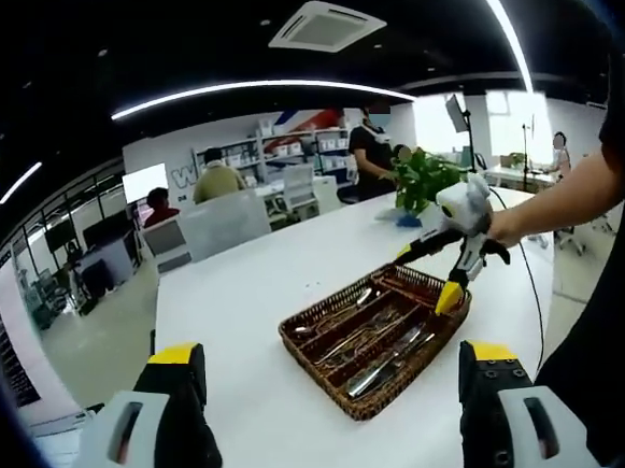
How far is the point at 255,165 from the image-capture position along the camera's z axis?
534.4cm

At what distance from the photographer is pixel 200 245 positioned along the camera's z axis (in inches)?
41.96

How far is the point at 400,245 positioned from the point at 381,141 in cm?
109.3

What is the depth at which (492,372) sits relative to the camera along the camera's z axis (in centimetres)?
5.6

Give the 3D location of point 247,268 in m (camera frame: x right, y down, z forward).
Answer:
(-0.245, 0.128, 0.831)

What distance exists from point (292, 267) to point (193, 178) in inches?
202.45

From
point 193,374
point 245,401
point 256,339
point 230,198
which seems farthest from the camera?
point 230,198

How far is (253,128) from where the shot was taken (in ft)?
16.994

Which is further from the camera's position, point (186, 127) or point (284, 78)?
point (186, 127)

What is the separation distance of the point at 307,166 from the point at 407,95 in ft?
13.591

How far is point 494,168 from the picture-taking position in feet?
9.015

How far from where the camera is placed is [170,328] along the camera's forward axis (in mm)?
523

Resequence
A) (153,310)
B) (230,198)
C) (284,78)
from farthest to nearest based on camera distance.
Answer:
(284,78) > (153,310) > (230,198)

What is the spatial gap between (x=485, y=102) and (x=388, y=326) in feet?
18.312

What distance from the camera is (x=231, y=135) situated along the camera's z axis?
197.07 inches

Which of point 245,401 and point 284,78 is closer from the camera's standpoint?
point 245,401

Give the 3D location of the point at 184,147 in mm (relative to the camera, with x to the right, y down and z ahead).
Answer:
(-3087, -2113, 4578)

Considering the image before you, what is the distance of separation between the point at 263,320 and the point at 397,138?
6.489 meters

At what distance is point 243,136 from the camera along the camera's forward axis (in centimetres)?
513.7

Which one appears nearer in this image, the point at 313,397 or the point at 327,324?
the point at 313,397

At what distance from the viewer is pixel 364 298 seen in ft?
1.686

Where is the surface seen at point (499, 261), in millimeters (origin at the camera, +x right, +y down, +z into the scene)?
(590, 77, 535)

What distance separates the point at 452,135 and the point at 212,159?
5013mm
